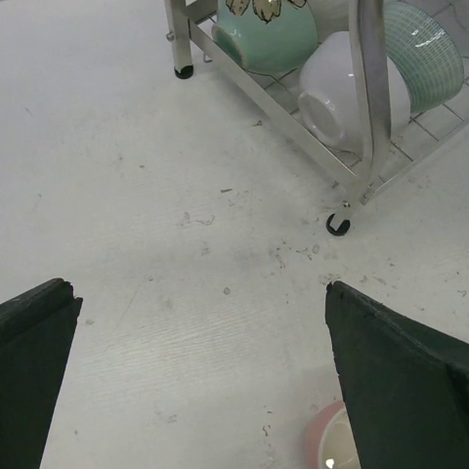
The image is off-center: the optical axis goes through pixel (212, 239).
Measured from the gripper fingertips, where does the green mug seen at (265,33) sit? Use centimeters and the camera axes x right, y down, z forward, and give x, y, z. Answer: (5.3, -20.5, 23.5)
